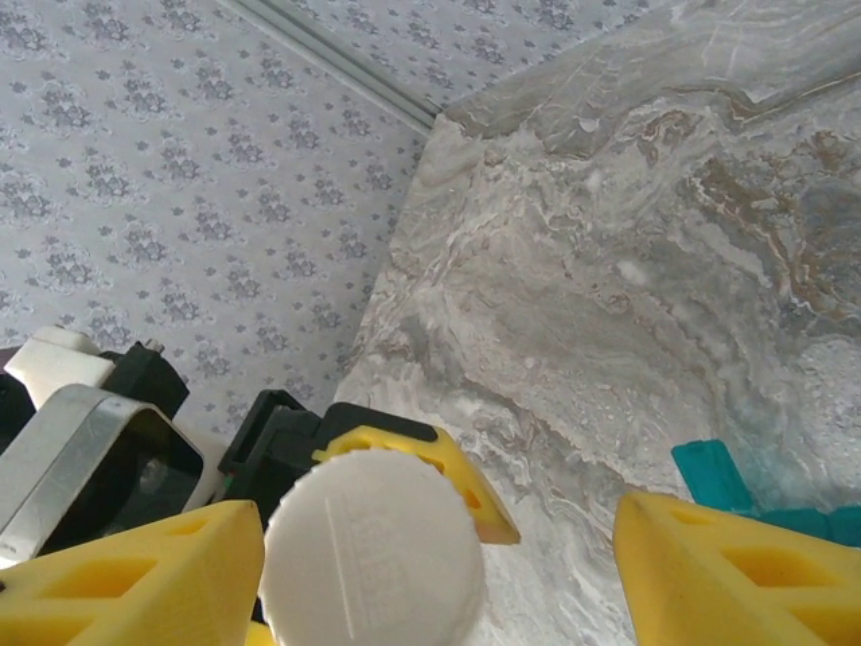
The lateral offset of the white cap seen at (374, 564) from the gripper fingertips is 1.2 centimetres to the left.
